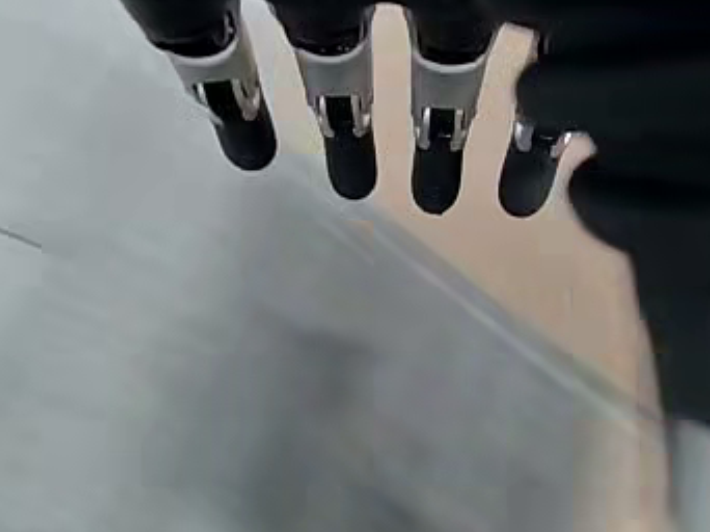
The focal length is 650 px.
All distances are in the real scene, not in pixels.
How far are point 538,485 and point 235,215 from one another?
31.8 centimetres

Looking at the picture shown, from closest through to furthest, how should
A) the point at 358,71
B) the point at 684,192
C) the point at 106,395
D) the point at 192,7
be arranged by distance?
the point at 684,192, the point at 192,7, the point at 358,71, the point at 106,395

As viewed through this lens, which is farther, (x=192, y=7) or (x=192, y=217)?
(x=192, y=217)

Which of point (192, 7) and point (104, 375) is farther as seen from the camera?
point (104, 375)

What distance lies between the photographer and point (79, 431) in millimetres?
423

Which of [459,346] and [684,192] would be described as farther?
[459,346]

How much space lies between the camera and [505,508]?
1.554 feet

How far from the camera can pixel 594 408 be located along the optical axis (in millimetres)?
527

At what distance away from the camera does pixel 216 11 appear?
10.4cm

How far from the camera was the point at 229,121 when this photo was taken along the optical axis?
15.2 cm

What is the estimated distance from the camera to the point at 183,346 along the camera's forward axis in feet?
1.52

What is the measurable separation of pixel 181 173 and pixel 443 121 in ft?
1.30

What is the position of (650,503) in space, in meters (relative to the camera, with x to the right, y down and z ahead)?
(0.246, 0.198, 0.509)

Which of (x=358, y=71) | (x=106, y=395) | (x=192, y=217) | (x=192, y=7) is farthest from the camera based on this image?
(x=192, y=217)

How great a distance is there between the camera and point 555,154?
0.492 ft

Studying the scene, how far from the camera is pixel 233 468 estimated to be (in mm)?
436

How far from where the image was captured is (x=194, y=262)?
1.608 feet

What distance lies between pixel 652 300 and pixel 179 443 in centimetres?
41.3

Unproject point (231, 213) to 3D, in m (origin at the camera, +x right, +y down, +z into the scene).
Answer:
(-0.095, -0.039, 0.515)

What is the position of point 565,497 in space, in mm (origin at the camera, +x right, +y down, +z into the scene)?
(167, 184, 490)

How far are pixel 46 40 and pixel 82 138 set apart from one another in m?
0.09

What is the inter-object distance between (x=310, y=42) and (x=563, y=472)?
1.492ft
